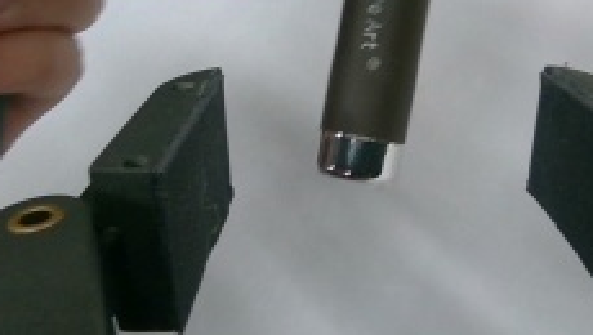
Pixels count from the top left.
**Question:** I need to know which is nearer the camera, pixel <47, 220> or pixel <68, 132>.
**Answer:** Pixel <47, 220>.

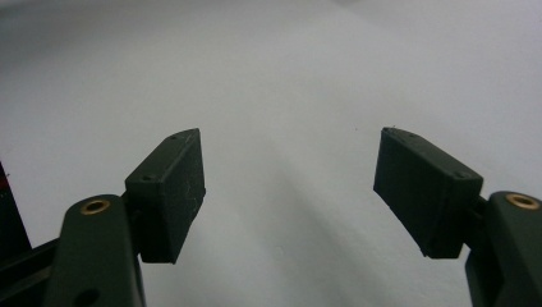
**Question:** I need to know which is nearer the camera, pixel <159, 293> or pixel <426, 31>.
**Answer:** Pixel <159, 293>.

